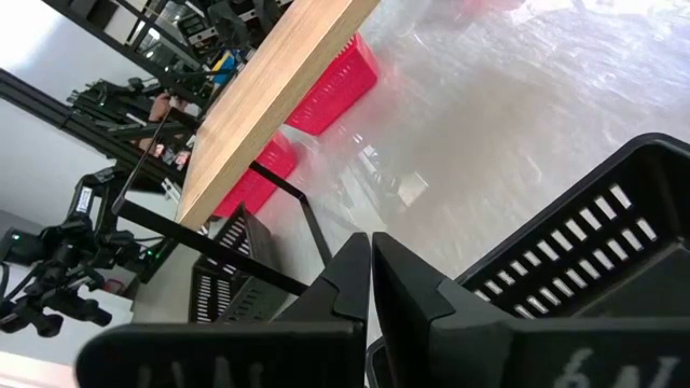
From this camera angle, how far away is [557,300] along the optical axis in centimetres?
18.2

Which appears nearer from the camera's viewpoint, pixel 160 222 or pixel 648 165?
pixel 648 165

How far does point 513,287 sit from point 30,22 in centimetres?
398.8

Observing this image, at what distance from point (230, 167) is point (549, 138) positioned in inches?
7.87

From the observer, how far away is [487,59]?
0.323 metres

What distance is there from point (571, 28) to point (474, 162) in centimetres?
12.2

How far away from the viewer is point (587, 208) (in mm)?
158

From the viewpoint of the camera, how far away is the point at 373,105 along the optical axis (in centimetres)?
44.4

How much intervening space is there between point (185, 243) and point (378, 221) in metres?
0.164

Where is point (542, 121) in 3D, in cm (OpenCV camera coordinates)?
(13.2, -5.2, 24.3)

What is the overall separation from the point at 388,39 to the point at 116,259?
2.453 ft

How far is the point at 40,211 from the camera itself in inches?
134.29

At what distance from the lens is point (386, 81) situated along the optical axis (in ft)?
1.483

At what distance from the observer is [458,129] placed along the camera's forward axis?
302 mm

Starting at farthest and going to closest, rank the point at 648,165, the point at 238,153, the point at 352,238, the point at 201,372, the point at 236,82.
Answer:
the point at 236,82
the point at 238,153
the point at 648,165
the point at 352,238
the point at 201,372

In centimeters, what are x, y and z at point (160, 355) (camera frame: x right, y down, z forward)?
(-2.0, 1.7, 3.7)

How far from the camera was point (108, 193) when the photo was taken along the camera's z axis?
93.1 cm

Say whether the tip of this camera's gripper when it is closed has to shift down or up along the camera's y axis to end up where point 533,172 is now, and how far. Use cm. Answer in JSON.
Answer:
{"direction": "up", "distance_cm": 3.4}

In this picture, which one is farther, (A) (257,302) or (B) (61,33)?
(B) (61,33)

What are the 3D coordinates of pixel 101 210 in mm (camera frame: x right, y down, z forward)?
(-604, 34, 869)

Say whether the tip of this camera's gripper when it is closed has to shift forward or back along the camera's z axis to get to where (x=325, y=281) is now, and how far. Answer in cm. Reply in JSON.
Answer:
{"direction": "back", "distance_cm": 3.4}

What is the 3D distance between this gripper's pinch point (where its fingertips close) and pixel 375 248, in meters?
0.014

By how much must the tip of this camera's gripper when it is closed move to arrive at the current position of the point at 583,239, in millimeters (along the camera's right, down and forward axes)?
(100, 2, 57)

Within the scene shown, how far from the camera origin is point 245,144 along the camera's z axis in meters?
0.189

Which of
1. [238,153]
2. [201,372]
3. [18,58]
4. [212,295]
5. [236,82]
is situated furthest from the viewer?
[18,58]

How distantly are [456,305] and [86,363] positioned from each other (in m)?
0.055

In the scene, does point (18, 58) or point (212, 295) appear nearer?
point (212, 295)
